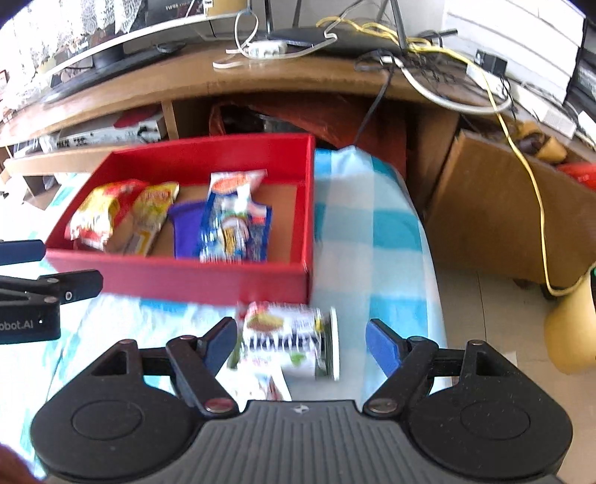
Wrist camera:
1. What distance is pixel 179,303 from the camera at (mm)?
Roughly 241 mm.
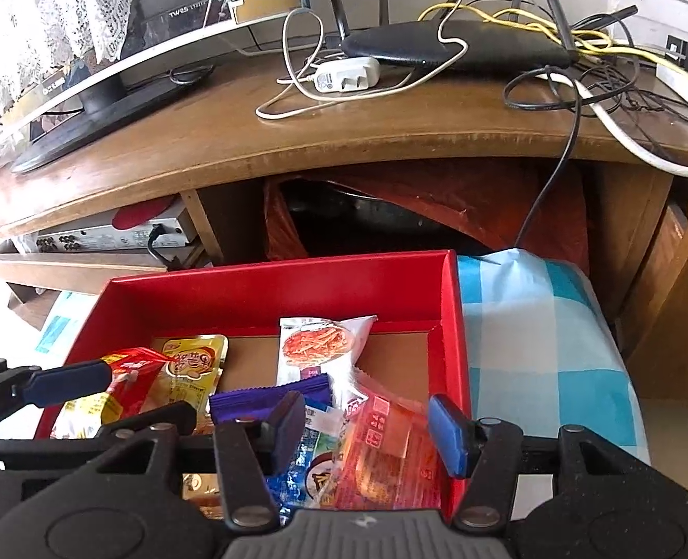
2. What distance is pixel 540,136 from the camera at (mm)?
Roughly 210 mm.
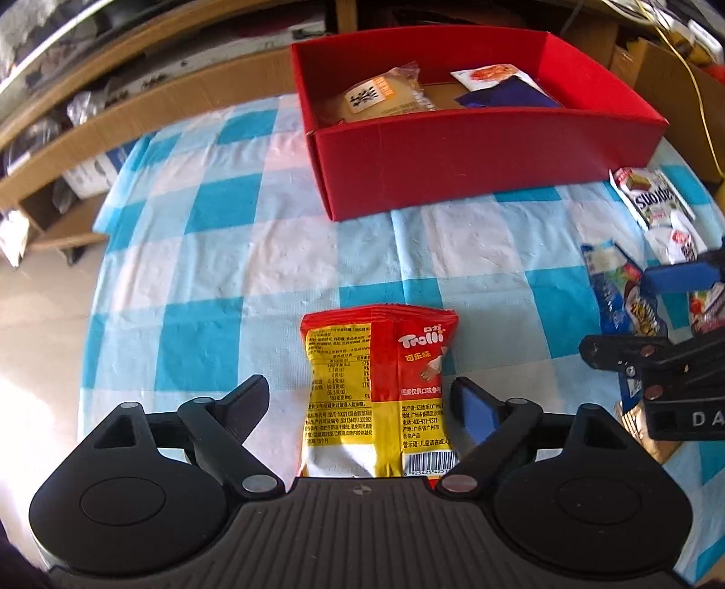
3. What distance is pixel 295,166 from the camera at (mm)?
Roughly 238 mm.
